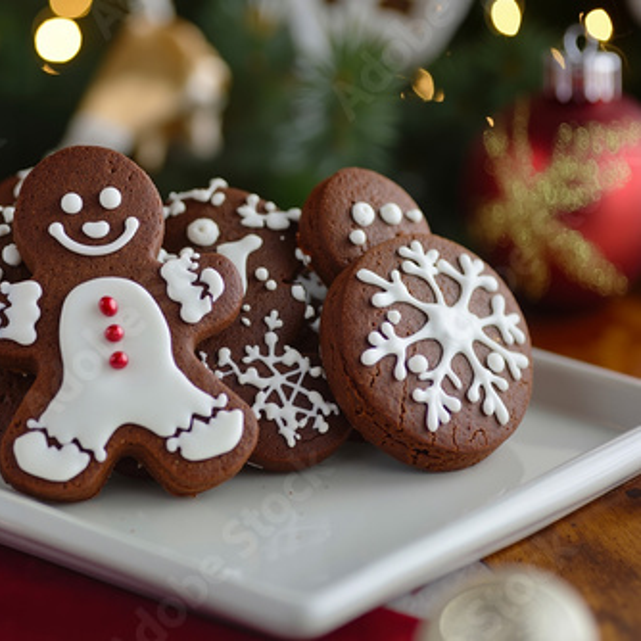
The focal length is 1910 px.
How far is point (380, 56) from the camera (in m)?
0.69
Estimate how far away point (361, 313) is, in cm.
51.6
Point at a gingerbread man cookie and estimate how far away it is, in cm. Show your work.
Location: (110, 338)
Opposite edges: (68, 150), (171, 492)
Size in pixels = √((171 − 68)² + (492 − 150)²) = 357 px
True size ≈ 9.5 cm
Depth = focal length × true size / size in pixels = 1910 × 9.5 / 357 = 50.8 cm
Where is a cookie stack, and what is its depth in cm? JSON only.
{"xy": [192, 331], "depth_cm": 51.1}
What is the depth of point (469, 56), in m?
0.72
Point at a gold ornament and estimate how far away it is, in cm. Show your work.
Location: (154, 93)
Opposite edges: (62, 144), (213, 48)
Size in pixels = √((213 − 62)² + (144 − 48)²) = 179 px
True size ≈ 6.9 cm
Depth = focal length × true size / size in pixels = 1910 × 6.9 / 179 = 73.6 cm
